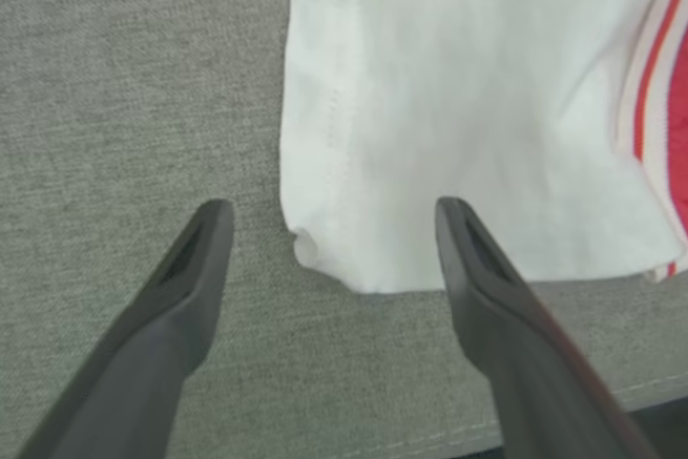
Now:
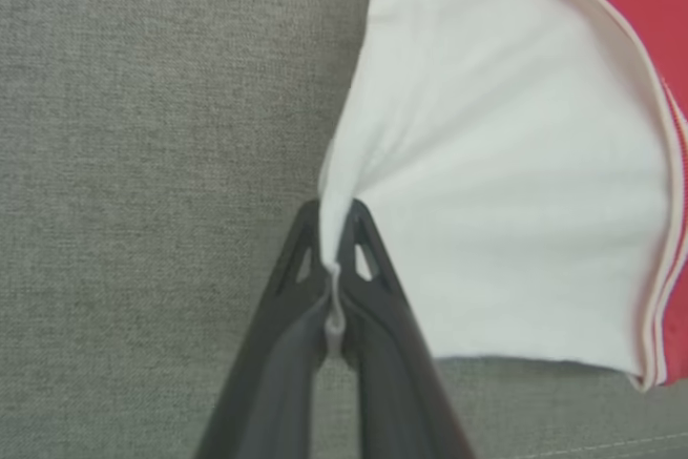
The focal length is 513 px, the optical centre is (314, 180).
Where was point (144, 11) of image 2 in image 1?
out of view
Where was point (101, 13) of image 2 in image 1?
out of view
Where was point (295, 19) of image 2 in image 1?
out of view
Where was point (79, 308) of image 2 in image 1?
out of view
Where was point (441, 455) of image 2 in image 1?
on the gripper
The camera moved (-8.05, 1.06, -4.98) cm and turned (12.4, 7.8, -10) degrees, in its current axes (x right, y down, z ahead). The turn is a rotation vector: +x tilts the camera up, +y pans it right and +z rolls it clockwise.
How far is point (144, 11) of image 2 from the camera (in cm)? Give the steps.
In image 1: out of view, so can't triangulate
Depth ≈ 16.1 cm
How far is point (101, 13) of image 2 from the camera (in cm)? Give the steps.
In image 1: out of view, so can't triangulate
Depth ≈ 15.7 cm
